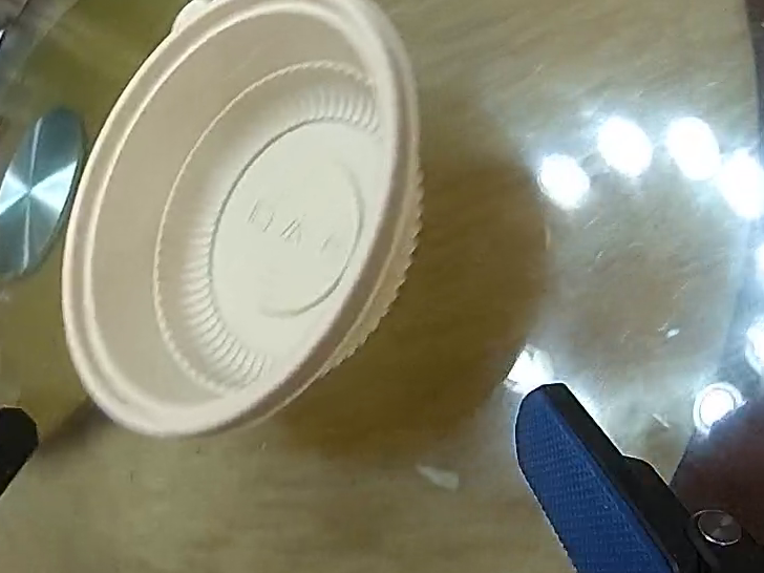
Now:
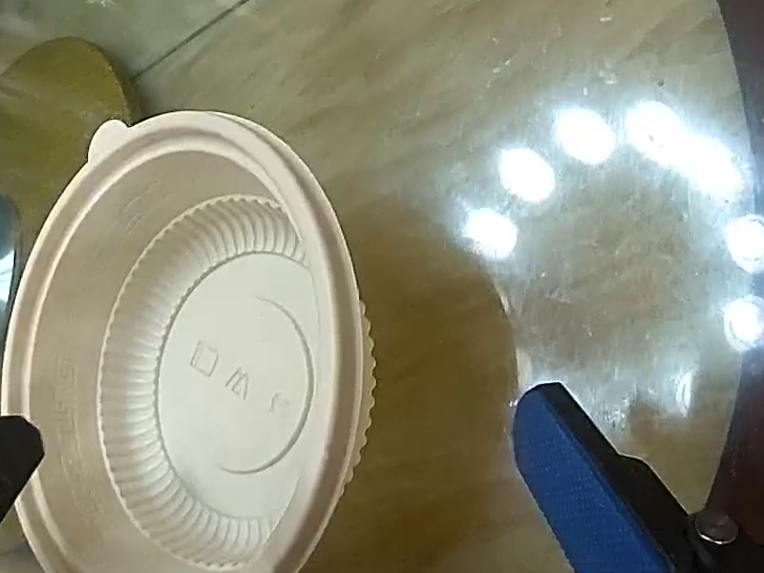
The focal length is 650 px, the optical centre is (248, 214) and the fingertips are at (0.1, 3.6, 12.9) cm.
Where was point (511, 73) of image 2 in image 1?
out of view
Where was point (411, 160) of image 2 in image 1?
[456, 59]
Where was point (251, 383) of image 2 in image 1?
[305, 231]
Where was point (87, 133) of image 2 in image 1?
[165, 28]
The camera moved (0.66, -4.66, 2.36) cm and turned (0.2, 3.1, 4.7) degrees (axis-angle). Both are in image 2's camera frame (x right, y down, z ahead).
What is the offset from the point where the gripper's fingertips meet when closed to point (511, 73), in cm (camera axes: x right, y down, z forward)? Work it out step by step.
In image 1: out of view, so can't triangulate
Estimated depth ≈ 20.2 cm
Right of the camera ≈ 8.8 cm
Down from the camera ≈ -4.7 cm
From the fingertips = (right, down, depth) − fingertips = (8.8, -4.7, 20.2) − (0.1, 3.6, 12.9) = (8.7, -8.3, 7.3) cm
Would closing now pinch that exact spot? no
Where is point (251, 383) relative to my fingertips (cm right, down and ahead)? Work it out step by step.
In image 1: (305, 231)
Lens distortion: small
Without the rotation = (305, 231) rotated by (-0.2, -3.1, -4.7) degrees = (271, 230)
Shift in y = 230 − 383 = -153 px
Pixels from centre = 230 − 214 = 16 px
Depth = (focal length × move down − pixels from centre × move ahead) ÷ shift = (650 × (-4.66) − 16 × 2.36) ÷ (-153) = (-3029 − 37.76) ÷ (-153) = -3066.76 ÷ (-153) = 20.0 cm
Right of the camera ≈ 0.1 cm
Down from the camera ≈ 5.4 cm
From the fingertips = (right, down, depth) − fingertips = (0.1, 5.4, 20.0) − (0.1, 3.6, 12.9) = (0.0, 1.8, 7.1) cm
Would closing now pinch that exact spot? no
